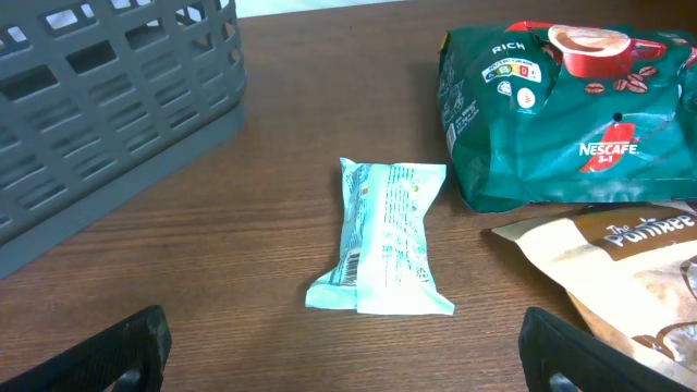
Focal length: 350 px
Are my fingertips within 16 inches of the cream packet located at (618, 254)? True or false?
True
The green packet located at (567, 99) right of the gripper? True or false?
True
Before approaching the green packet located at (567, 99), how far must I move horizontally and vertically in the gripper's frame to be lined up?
Right 158 millimeters and up 29 millimeters
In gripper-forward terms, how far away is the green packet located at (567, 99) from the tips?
About 186 millimeters
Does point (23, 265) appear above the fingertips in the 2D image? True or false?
True
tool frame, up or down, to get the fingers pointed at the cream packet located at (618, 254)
Down
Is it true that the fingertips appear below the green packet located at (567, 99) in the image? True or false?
True
